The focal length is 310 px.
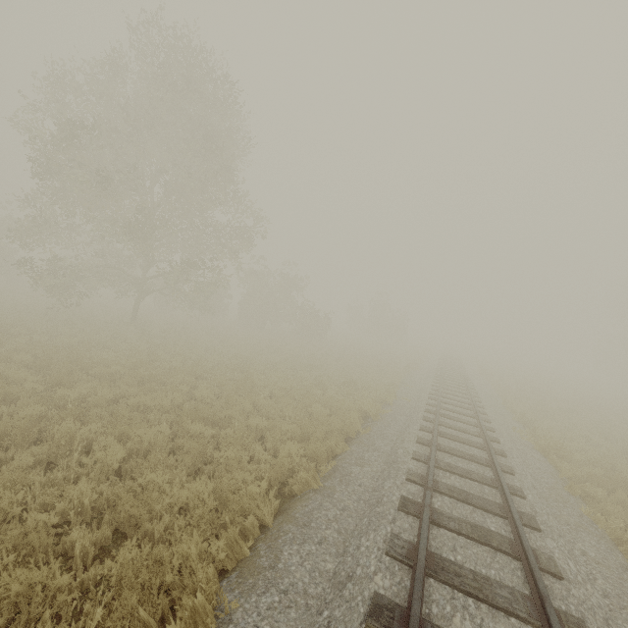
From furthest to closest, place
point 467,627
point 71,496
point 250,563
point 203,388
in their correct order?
point 203,388
point 71,496
point 250,563
point 467,627

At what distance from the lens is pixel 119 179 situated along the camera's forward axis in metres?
15.8

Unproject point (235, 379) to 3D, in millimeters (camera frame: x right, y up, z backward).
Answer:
(-3399, -2843, -13680)

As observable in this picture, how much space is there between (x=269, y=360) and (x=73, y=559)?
46.9ft

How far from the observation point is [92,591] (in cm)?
389

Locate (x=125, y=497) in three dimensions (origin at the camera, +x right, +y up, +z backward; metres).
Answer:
(-2.93, -2.84, -4.87)

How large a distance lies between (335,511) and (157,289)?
20333 mm

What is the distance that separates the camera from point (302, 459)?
7484mm

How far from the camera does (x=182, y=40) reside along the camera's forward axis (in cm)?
1603

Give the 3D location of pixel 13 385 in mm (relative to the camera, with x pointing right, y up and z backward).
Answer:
(-8044, -1903, -8398)

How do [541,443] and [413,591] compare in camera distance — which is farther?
[541,443]

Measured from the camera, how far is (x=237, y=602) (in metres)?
3.68

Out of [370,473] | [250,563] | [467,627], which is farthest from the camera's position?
[370,473]

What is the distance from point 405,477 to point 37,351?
43.4ft

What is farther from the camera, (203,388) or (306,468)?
(203,388)

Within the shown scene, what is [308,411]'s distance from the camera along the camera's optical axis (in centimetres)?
1097

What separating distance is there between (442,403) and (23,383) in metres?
15.2

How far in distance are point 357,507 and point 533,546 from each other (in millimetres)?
3048

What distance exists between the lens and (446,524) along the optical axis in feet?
18.0

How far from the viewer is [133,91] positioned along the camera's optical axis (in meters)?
19.2

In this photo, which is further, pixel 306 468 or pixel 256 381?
pixel 256 381

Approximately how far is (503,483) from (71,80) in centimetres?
2561
